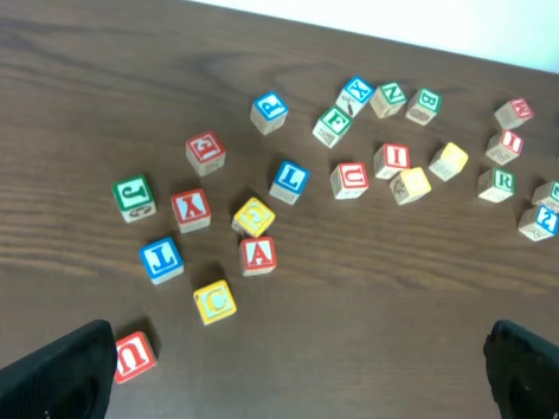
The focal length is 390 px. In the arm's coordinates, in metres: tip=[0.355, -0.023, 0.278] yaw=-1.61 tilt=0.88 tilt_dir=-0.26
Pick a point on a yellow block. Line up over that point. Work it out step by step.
Yellow block: at (254, 218)
Where the gripper would land: (214, 358)
Gap right in the picture ≈ 0.024 m
Gap up in the picture ≈ 0.126 m
Picture right, in the arm's axes = (cos(yaw), sin(yaw)) = (cos(-1.61), sin(-1.61)) = (-0.039, -0.999)
Picture up, in the arm's axes = (-sin(yaw), cos(yaw)) = (0.999, -0.039)
Move = gap right × picture right + gap up × picture up = 0.024 × (-0.039, -0.999) + 0.126 × (0.999, -0.039) = (0.125, -0.029) m
New position = tip + move = (0.355, -0.023) + (0.125, -0.029) = (0.480, -0.052) m
Distance to move = √(0.125² + (-0.029)²) = 0.128 m
Lined up before moving (within 0.02 m)? 0.128 ≥ 0.02, so no
